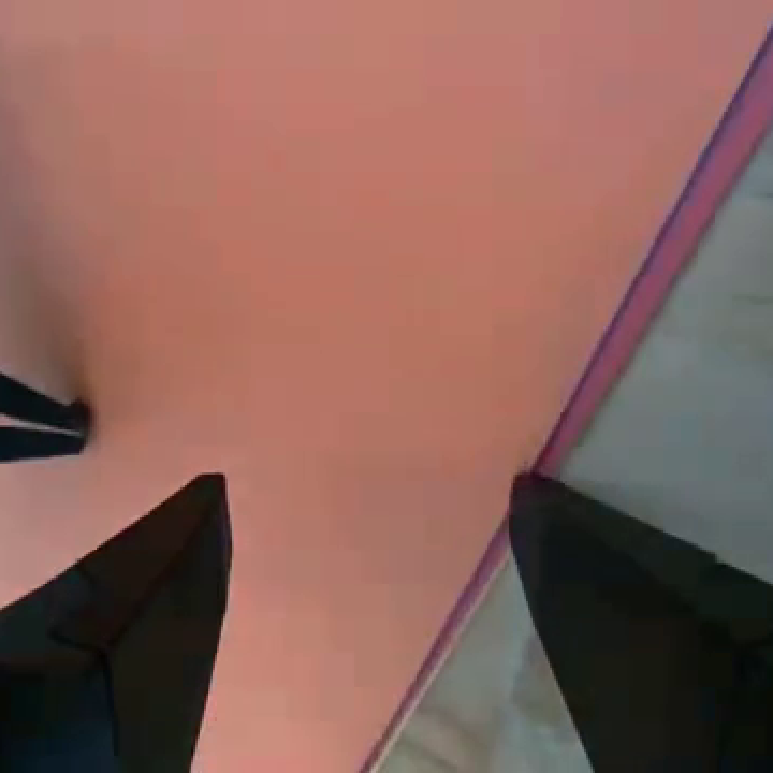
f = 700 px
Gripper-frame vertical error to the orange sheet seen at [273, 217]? 3.9 centimetres up
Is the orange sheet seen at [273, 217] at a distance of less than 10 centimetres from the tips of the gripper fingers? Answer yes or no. Yes
